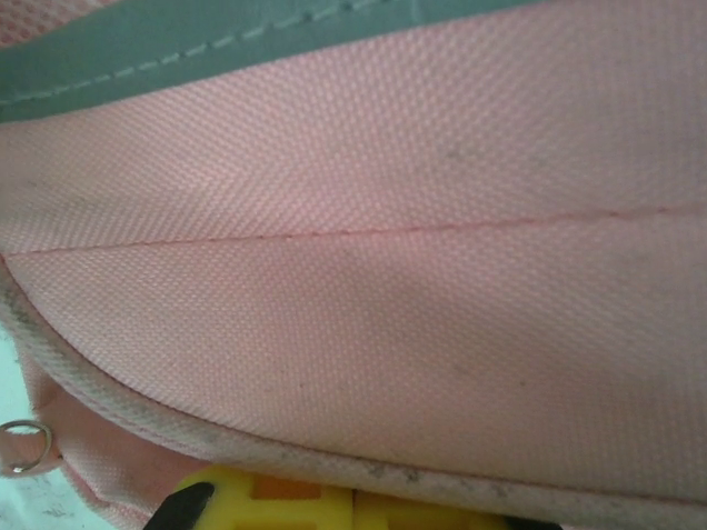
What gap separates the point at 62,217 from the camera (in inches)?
2.84

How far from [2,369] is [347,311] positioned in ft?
0.697

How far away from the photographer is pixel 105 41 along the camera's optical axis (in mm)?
66

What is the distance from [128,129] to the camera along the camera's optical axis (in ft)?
0.216

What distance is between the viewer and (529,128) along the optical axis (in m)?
0.053

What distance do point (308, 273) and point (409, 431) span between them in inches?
1.05

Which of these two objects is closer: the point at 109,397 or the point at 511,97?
the point at 511,97

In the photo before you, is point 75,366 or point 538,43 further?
point 75,366

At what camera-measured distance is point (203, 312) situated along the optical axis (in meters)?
0.068

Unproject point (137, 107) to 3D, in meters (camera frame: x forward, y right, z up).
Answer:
(0.065, -0.032, 0.024)

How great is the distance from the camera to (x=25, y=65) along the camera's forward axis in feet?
0.224

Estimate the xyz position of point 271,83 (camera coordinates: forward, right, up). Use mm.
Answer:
(60, -11, 25)

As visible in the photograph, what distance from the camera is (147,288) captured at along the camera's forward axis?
0.071 meters

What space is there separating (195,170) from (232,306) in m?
0.021

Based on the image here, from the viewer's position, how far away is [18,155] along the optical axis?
0.071 m

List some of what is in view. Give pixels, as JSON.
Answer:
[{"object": "small metal ring", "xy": [25, 442]}]

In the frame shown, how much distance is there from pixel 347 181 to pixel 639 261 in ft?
0.126
